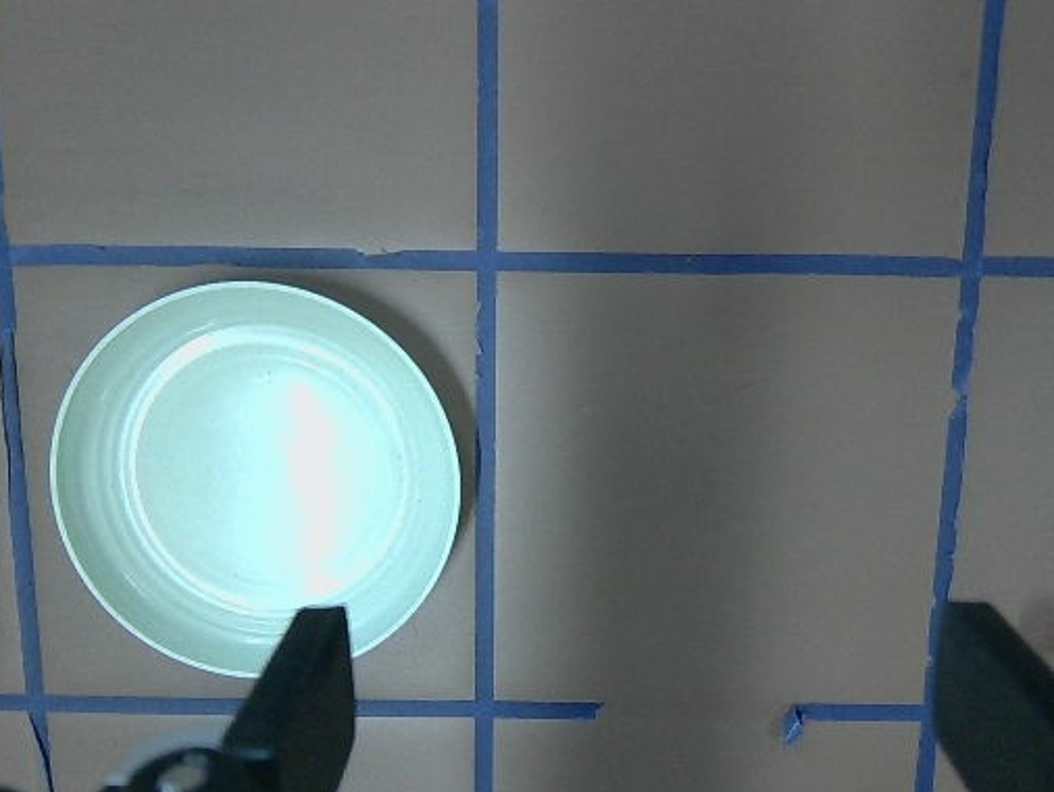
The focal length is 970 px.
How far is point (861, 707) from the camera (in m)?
0.52
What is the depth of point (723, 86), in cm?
46.3
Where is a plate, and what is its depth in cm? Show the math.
Pixel: (255, 453)
Endpoints: (56, 516), (451, 434)
Size in the image = sqrt((451 - 56)**2 + (516 - 434)**2) = 403 px
Actual size ~ 19.9 cm
Distance = focal length * actual size / size in the image = 970 * 19.9 / 403 = 47.9 cm
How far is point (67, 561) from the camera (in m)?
0.50
